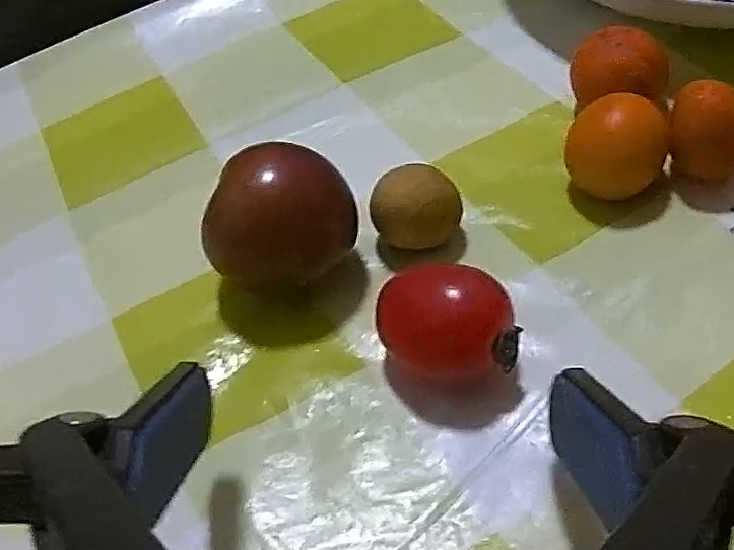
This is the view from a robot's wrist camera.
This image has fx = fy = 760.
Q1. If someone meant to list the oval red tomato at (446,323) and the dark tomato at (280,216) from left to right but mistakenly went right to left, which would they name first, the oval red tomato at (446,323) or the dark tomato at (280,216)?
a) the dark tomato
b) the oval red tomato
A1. b

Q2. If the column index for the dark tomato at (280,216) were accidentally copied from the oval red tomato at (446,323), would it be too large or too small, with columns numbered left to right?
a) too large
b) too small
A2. a

